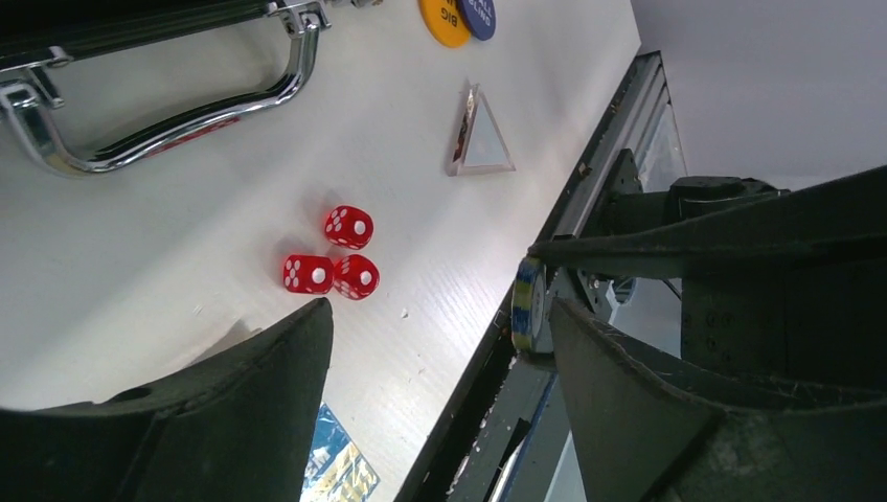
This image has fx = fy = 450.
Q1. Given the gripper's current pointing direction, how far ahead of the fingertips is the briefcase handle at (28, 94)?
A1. The briefcase handle at (28, 94) is 0.030 metres ahead.

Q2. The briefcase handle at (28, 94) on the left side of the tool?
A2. yes

